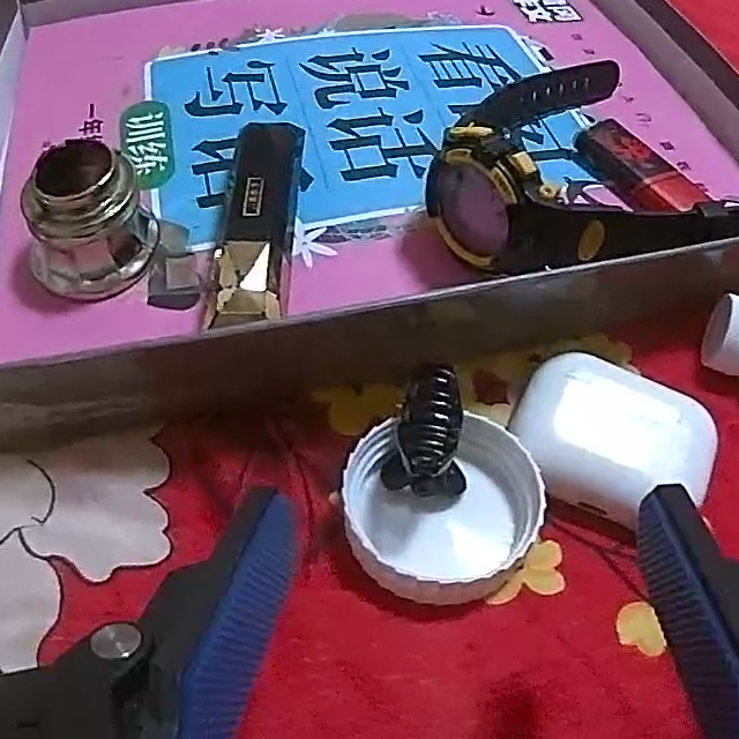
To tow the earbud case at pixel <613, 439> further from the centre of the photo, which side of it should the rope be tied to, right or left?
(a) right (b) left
a
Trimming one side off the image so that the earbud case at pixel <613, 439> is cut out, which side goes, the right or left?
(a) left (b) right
b
